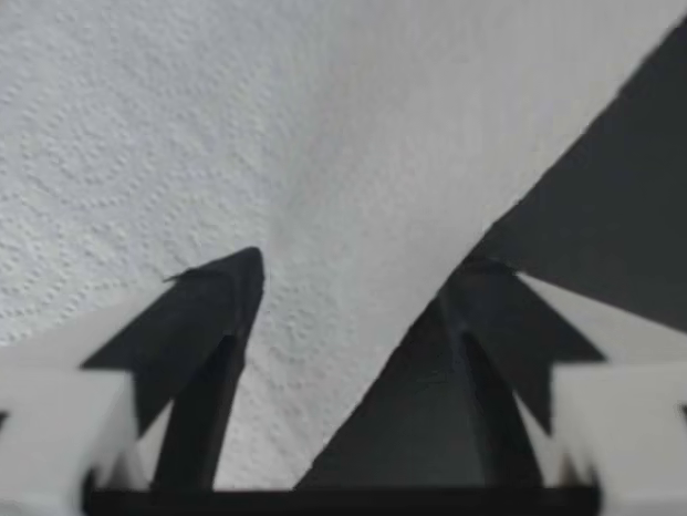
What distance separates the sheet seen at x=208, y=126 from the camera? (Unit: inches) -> 7.0
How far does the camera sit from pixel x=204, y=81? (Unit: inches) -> 7.0
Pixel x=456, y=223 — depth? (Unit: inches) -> 7.3
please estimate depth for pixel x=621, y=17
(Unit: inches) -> 7.3
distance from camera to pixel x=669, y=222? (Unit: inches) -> 7.6
